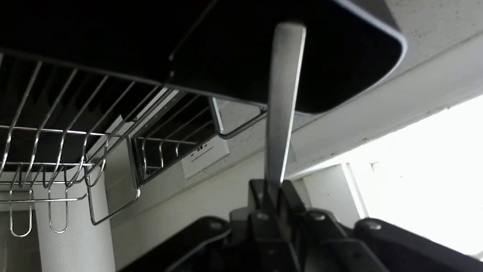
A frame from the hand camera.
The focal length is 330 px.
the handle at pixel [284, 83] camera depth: 132 mm.
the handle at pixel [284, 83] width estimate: 11 mm.
